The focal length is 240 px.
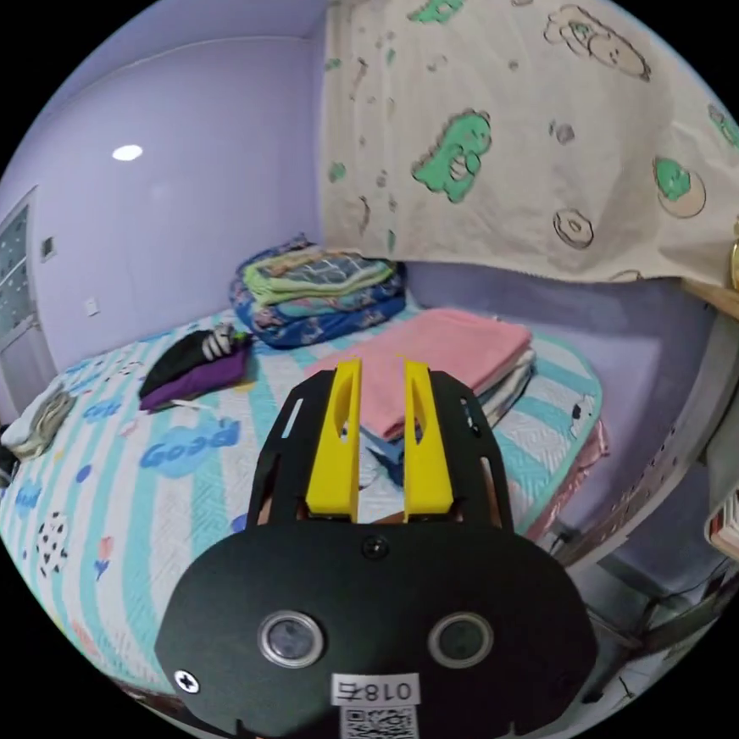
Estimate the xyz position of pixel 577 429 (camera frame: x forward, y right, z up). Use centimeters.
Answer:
(32.4, 37.5, -11.1)

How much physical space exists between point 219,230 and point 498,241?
5.156 ft

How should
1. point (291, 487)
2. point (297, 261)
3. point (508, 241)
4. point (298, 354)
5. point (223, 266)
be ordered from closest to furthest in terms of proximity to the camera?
point (291, 487), point (508, 241), point (298, 354), point (297, 261), point (223, 266)

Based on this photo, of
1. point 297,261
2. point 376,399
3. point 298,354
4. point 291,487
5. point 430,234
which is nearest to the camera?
point 291,487

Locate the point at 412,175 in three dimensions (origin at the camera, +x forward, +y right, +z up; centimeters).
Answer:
(51.7, 11.0, 52.7)

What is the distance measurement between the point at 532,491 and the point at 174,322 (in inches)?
72.97

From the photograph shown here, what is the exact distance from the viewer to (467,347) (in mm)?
421

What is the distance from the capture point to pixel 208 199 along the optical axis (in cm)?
107.3

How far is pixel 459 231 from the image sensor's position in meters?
0.499

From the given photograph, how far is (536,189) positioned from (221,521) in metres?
0.795

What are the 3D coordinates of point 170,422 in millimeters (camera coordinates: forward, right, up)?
(470, -495, -133)

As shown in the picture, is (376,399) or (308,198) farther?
(308,198)

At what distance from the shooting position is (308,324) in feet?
2.478

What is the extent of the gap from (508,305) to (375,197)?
0.589 metres

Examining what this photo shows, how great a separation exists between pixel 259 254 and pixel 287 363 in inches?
42.85

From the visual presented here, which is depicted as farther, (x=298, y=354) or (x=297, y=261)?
(x=297, y=261)

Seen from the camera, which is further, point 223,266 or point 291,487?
point 223,266

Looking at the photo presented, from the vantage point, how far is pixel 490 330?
0.449m

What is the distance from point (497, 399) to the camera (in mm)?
388

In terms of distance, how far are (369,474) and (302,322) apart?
21.69 inches

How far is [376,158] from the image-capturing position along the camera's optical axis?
0.658 metres

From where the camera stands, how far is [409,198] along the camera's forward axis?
1.825 feet

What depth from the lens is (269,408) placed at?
510 millimetres
